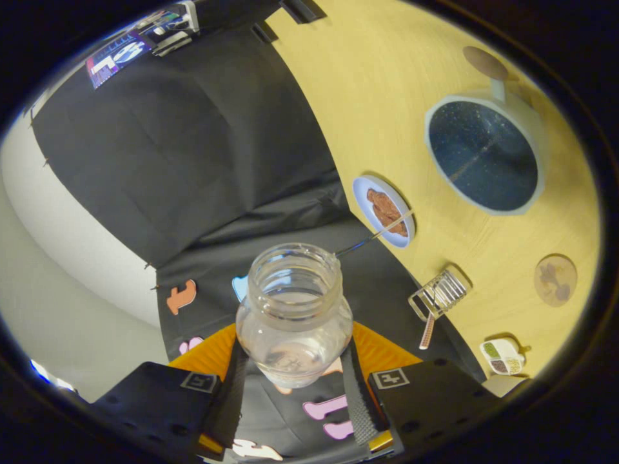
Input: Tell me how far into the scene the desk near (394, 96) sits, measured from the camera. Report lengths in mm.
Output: approximately 225 millimetres
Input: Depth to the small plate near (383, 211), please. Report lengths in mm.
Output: approximately 491 millimetres
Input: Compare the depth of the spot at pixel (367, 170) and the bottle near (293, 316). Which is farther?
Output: the spot at pixel (367, 170)
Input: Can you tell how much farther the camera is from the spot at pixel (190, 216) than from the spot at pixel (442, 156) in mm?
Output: approximately 1001 millimetres
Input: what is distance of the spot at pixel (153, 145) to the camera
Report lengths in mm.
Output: approximately 713 millimetres
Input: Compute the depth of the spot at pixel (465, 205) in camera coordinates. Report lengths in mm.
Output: approximately 235 millimetres
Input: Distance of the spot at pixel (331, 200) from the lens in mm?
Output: approximately 1092 millimetres
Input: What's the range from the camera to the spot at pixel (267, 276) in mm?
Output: approximately 95 millimetres
